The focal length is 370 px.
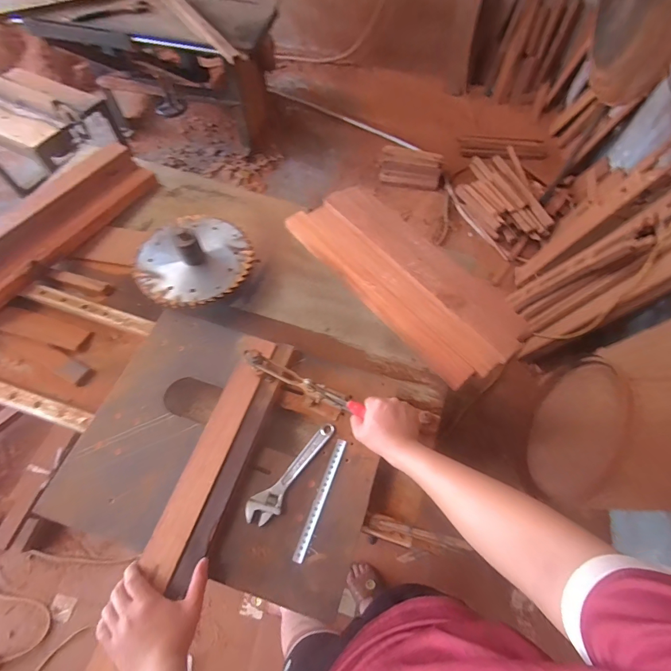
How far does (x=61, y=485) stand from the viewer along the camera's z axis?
0.625m

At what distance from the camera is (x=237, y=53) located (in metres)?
1.335

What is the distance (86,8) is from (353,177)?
1.370 meters

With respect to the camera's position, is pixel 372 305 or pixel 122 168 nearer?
pixel 372 305

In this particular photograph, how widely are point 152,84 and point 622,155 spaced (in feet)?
9.065

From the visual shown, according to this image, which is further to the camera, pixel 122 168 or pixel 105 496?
pixel 122 168

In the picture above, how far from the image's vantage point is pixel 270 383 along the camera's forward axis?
685mm

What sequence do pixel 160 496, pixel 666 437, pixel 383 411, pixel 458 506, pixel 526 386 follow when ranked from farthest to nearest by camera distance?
pixel 526 386, pixel 666 437, pixel 160 496, pixel 383 411, pixel 458 506

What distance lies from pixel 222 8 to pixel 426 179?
4.149ft

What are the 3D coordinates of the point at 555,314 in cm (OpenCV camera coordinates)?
(94.2, -8.7, 151.2)

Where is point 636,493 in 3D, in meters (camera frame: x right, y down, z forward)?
(0.856, 0.450, 0.981)

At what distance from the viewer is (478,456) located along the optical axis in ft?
4.972

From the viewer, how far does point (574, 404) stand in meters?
1.275

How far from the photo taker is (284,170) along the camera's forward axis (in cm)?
242.7

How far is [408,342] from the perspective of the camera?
80.5 cm

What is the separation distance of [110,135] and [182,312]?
163.9 centimetres

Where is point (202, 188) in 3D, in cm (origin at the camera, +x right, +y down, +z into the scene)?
(-36.2, -40.3, 104.4)

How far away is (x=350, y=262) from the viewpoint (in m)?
0.895

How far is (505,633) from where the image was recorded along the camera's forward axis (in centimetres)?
41.8

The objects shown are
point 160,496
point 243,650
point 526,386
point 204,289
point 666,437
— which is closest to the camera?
point 160,496

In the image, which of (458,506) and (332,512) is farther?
(332,512)

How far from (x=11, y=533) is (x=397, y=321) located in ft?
4.971

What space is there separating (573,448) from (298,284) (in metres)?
1.106
